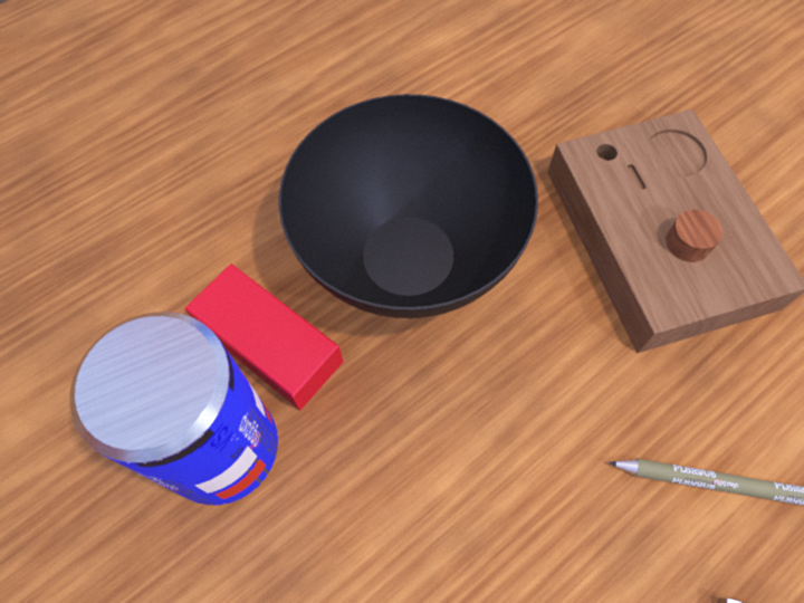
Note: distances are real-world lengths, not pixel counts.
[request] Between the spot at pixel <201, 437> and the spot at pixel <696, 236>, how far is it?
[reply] 29.6 cm
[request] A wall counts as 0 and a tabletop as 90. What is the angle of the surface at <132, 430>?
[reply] 90 degrees
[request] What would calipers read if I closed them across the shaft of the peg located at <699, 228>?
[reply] 2.7 cm
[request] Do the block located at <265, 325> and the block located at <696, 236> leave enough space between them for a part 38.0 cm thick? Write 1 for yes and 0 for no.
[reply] 0
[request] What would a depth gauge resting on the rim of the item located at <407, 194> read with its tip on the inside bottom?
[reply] 7.1 cm
